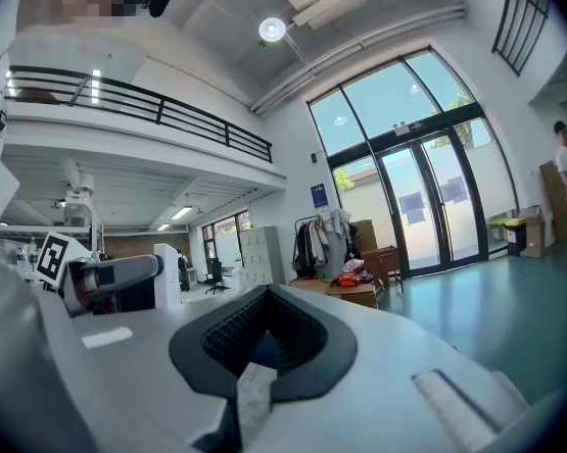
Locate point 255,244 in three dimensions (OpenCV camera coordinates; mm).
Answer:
(-609, 402, 3411)

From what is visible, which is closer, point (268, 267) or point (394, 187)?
point (394, 187)

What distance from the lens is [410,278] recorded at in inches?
90.98

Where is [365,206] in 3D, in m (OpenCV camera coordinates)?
(1.529, -0.350, 2.724)

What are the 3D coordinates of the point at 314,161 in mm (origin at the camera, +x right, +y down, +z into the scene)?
(628, -1291, 2930)

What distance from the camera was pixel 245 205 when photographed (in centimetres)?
418.1

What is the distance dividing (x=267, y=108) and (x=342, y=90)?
1.903 metres

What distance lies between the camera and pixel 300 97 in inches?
117.27

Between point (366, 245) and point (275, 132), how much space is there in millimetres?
3289

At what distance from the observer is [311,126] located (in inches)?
116.80

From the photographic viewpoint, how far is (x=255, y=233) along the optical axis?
339.6 centimetres

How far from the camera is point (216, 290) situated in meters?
4.704

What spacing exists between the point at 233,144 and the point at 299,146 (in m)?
1.438

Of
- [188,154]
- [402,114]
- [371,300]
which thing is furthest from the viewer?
[402,114]

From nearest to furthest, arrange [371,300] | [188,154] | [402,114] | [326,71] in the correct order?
[371,300] < [188,154] < [402,114] < [326,71]

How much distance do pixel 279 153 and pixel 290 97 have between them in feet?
5.090

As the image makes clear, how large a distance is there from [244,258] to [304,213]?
1.787 metres

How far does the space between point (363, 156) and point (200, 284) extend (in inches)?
253.27

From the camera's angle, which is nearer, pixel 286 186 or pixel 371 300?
pixel 371 300

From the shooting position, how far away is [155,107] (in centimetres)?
143.8

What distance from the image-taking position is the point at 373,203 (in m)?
2.638

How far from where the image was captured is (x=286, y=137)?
3.316 m

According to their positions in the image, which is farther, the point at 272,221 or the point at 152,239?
the point at 152,239
